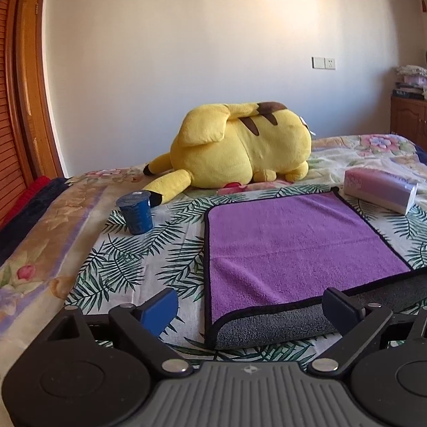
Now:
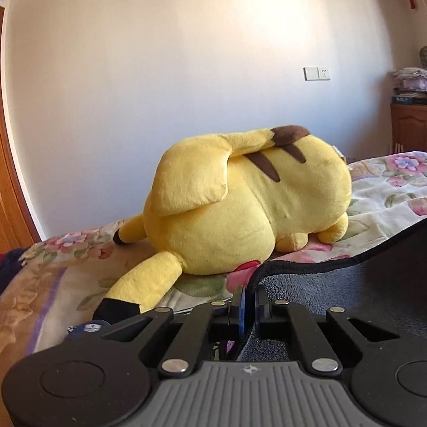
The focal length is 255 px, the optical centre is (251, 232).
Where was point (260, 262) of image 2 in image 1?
[241, 184]
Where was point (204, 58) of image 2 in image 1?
[226, 42]
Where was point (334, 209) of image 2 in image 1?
[295, 157]
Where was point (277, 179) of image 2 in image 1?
[257, 134]
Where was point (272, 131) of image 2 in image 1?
[258, 104]
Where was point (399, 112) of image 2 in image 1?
[397, 104]
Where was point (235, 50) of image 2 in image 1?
[253, 38]
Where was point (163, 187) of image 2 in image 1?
[186, 130]
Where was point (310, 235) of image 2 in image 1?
[278, 173]
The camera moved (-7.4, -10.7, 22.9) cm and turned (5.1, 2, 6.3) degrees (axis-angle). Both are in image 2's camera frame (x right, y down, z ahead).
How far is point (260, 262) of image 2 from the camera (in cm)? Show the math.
In image 1: (241, 184)
Lens distortion: small
Without the rotation = (241, 184) rotated by (-5.1, -2, -6.3) degrees = (228, 209)
Parallax in y = 209 - 262 = -53 px
Pixels from centre = 209 - 232 = -23 px
Depth = (focal length * move down - pixels from centre * move ahead) / parallax = (255 * (-10.7) - (-23) * 22.9) / (-53) = (-2728.5 - (-526.7)) / (-53) = -2201.8 / (-53) = 41.5 cm
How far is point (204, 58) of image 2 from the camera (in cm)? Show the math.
In image 1: (226, 42)
Lens distortion: too large to triangulate
Estimated depth: about 108.9 cm
